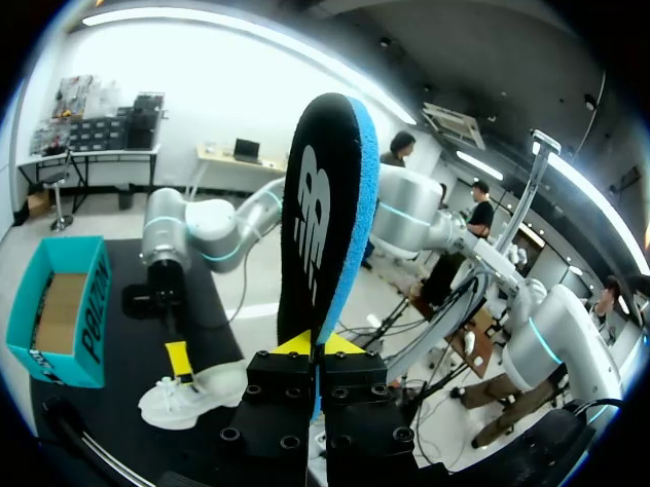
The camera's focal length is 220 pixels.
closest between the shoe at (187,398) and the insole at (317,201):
The insole.
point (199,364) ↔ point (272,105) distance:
3.10 meters.
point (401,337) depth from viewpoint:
1.93 meters.
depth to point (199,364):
0.41 meters.
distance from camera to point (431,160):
4.57 meters.
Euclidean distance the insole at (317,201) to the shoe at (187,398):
0.42 meters.
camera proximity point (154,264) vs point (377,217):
Point (154,264).
